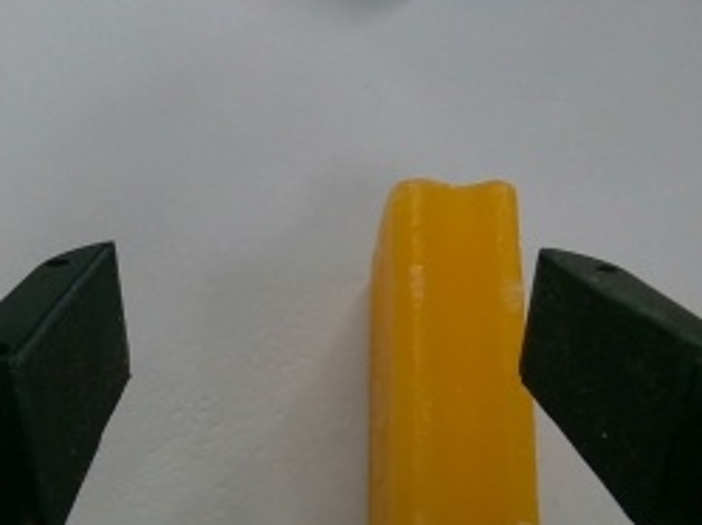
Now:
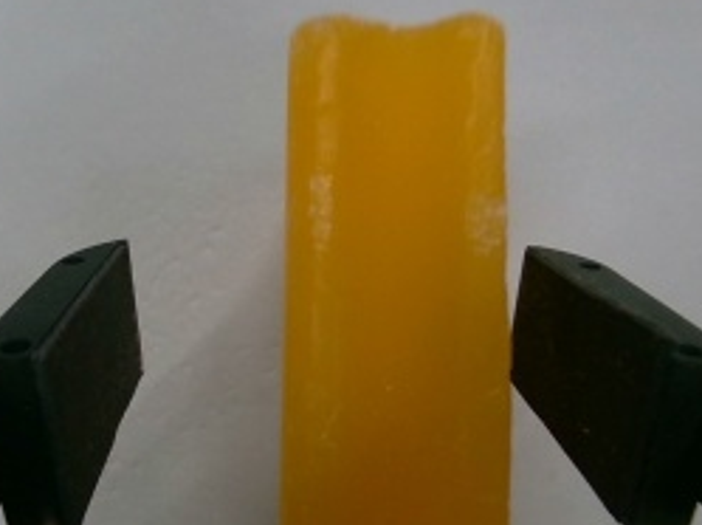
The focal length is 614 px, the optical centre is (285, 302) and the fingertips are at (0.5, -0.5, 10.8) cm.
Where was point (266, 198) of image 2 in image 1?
[338, 295]
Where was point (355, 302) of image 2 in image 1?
[437, 341]
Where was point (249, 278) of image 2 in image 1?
[326, 350]
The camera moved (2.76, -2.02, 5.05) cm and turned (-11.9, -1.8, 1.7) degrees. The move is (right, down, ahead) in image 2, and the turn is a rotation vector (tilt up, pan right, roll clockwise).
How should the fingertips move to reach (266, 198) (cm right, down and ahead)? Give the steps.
Same point in image 1: (338, 295)
Lens distortion: small
With the camera's turn undone = (338, 295) rotated by (11.9, 1.8, -1.7) degrees = (357, 163)
Shift in x = 357 - 266 = 91 px
Pixels from centre = 357 - 285 = 72 px
Depth = (focal length * move right - pixels from centre * move ahead) / shift = (614 * 2.76 - 72 * 5.05) / 91 = (1694.64 - 363.6) / 91 = 1331.04 / 91 = 14.6 cm
Right of the camera = (x - centre x) * depth / focal length = (266 - 285) * 14.6 / 614 = -0.5 cm
Down from the camera = (y - centre y) * depth / focal length = (198 - 302) * 14.6 / 614 = -2.5 cm
Offset = (right, down, depth) - fingertips = (-0.5, -2.5, 14.6) - (0.5, -0.5, 10.8) = (-1.0, -2.0, 3.8) cm
Between the fingers? no
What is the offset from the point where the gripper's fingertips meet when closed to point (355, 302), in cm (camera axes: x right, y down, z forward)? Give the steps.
Same point in image 1: (437, 341)
Lens distortion: small
With the camera's turn undone = (437, 341) rotated by (11.9, 1.8, -1.7) degrees = (458, 208)
Shift in x = 458 - 355 = 103 px
Pixels from centre = 458 - 285 = 173 px
Depth = (focal length * move right - pixels from centre * move ahead) / shift = (614 * 2.76 - 173 * 5.05) / 103 = (1694.64 - 873.65) / 103 = 820.99 / 103 = 8.0 cm
Right of the camera = (x - centre x) * depth / focal length = (355 - 285) * 8.0 / 614 = 0.9 cm
Down from the camera = (y - centre y) * depth / focal length = (302 - 302) * 8.0 / 614 = 0.0 cm
Offset = (right, down, depth) - fingertips = (0.9, 0.0, 8.0) - (0.5, -0.5, 10.8) = (0.4, 0.5, -2.8) cm
Between the fingers? maybe
